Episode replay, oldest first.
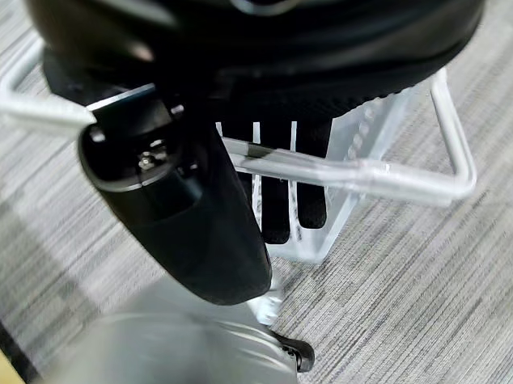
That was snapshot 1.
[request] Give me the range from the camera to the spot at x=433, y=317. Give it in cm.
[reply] 56.5 cm
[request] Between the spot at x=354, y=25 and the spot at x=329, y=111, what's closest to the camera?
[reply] the spot at x=354, y=25
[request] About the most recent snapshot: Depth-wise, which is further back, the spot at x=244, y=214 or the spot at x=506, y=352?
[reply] the spot at x=506, y=352
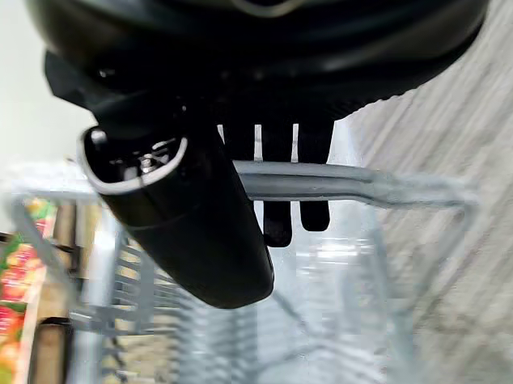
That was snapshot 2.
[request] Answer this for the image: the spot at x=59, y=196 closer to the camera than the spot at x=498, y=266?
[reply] yes
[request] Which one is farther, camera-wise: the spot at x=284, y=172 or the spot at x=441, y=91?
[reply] the spot at x=441, y=91
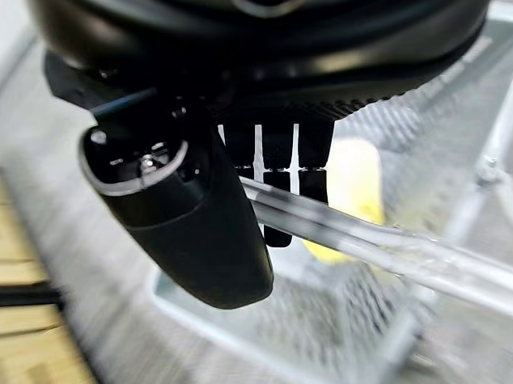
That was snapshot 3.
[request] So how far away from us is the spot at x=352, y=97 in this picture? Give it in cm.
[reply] 6.8 cm
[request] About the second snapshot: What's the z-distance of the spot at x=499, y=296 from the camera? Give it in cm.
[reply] 47.5 cm
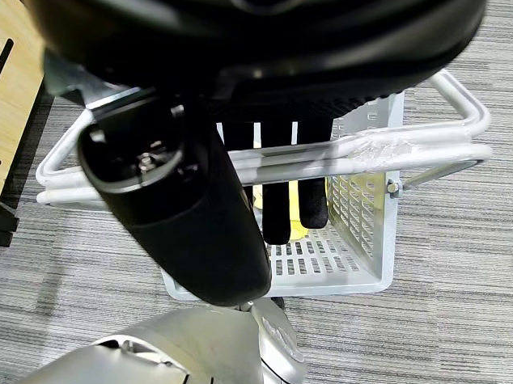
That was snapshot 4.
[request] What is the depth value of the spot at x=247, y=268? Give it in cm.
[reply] 7.1 cm
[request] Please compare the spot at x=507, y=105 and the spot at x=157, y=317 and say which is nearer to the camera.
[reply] the spot at x=157, y=317
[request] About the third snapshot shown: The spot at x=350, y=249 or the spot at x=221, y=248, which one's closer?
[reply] the spot at x=221, y=248
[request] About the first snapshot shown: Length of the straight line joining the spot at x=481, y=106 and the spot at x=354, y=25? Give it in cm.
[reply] 87.4 cm
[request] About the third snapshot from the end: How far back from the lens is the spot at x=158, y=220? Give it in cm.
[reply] 5.5 cm
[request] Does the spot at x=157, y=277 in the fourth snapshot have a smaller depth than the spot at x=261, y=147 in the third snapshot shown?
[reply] no
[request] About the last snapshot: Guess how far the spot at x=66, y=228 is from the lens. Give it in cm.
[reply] 69.7 cm
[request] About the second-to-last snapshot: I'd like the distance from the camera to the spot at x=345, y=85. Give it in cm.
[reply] 6.2 cm
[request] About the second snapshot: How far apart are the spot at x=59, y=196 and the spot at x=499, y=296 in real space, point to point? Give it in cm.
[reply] 71.7 cm
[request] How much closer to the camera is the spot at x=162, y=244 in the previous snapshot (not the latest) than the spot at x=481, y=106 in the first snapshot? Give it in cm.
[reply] 60.5 cm
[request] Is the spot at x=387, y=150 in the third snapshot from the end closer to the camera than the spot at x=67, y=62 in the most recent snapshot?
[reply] no
